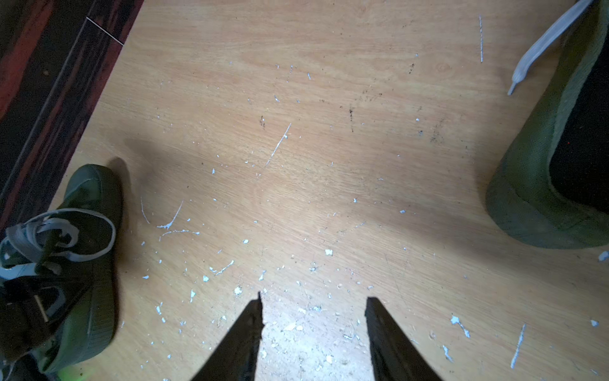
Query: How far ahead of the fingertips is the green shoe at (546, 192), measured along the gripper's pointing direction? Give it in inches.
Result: 2.2 in.
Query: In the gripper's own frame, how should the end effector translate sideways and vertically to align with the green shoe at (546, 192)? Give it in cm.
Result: 15.0 cm right, 2.6 cm up.
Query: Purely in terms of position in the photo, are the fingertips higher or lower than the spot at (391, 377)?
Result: Higher.
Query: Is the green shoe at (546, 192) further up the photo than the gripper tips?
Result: Yes.
